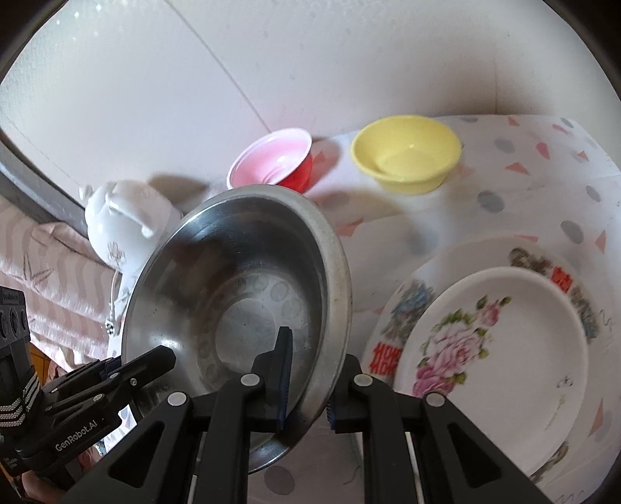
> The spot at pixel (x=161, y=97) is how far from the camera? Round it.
23 cm.
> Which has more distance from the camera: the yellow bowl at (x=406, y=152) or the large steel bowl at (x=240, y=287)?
The yellow bowl.
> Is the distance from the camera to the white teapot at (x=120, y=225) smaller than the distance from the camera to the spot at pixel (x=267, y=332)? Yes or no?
No.
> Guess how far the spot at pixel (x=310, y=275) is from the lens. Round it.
14 cm.
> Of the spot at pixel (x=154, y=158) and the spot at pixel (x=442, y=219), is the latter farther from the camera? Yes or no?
No.
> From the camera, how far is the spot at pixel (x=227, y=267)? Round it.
17 cm.
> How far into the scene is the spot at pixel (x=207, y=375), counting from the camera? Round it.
15 cm.
